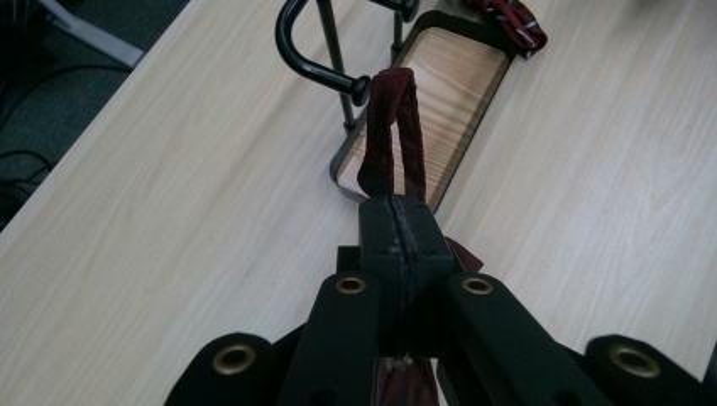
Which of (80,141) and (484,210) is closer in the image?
(484,210)

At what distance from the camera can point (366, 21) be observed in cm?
39.7

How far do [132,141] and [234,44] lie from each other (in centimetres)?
15.2

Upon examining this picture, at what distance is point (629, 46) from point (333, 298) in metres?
0.420

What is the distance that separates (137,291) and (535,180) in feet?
1.228

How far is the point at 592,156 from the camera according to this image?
1.055 ft

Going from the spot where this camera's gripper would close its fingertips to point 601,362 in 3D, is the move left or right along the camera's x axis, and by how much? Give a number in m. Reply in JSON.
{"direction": "right", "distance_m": 0.028}

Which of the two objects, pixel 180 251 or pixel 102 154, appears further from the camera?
pixel 102 154

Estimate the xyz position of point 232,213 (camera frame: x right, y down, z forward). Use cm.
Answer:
(-12.0, 1.0, 34.8)

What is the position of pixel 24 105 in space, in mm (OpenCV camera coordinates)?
(-1250, -365, 1364)

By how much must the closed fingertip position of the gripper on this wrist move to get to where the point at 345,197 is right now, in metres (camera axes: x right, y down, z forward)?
(-0.021, -0.013, 0.225)

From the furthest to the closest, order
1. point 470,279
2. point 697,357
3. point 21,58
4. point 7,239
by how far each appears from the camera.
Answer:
1. point 21,58
2. point 7,239
3. point 697,357
4. point 470,279

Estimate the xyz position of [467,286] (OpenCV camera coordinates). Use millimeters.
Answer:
(22, 17, 75)

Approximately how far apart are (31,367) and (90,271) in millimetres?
93

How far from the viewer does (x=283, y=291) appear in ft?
1.053

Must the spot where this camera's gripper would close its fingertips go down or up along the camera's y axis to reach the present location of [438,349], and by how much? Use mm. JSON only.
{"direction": "down", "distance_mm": 25}

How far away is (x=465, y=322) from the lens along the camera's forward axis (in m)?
0.065

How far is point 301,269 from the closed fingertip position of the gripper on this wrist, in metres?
0.225

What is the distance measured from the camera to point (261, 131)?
37.1 cm

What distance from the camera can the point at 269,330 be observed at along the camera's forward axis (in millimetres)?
313

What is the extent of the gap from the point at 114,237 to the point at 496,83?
0.396 metres

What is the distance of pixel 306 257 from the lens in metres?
0.327

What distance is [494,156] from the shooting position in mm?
333

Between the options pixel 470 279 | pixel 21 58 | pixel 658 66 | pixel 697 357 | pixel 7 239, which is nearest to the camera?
pixel 470 279

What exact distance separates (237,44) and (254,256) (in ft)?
0.791

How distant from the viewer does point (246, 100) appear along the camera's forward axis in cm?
38.4

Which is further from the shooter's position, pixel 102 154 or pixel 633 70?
pixel 102 154
